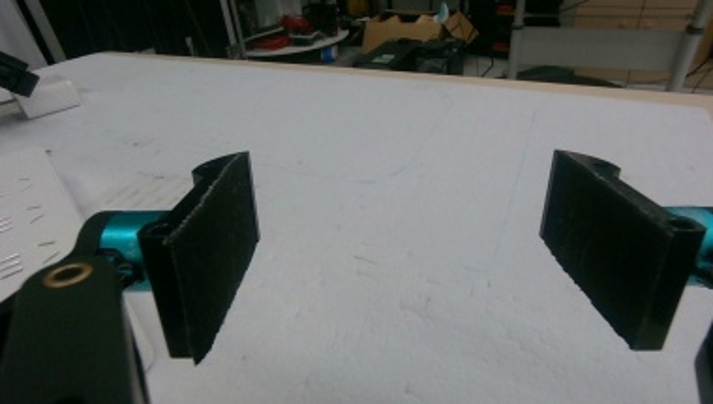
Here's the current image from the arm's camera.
quick check: the spot at (212, 10) or the spot at (49, 126) closer to cam?
spot at (49, 126)
Give the 3D distance separating the spot at (455, 62) and the spot at (678, 12). I need it in meters. Just the number.
0.95
Camera-to-spot at (455, 62) range? I need it in meters. Just the number.
1.74
The spot at (678, 12) and the spot at (492, 316): which of them is farther from the lens?
spot at (678, 12)
ok so the spot at (81, 0) and the spot at (254, 324), which one is further away from the camera in this shot
spot at (81, 0)
How far are the spot at (254, 324) and the spot at (81, 0) from each other? I need it in meters. Just the number.
1.93
How much distance lies between the spot at (492, 316) and the spot at (212, 10), point to point? I need it in meters. Just the number.
2.32
